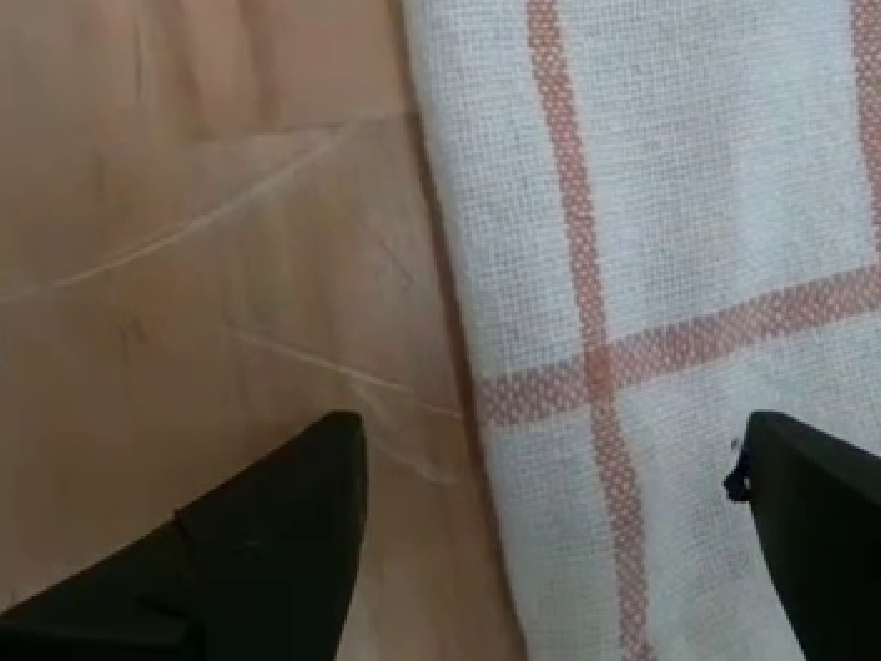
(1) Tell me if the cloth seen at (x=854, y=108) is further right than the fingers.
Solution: yep
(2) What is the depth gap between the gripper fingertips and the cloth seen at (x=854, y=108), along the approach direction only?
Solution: Approx. 32 millimeters.
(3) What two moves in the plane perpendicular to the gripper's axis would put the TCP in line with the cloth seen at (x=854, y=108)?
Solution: Right: 46 millimeters, then up: 42 millimeters.
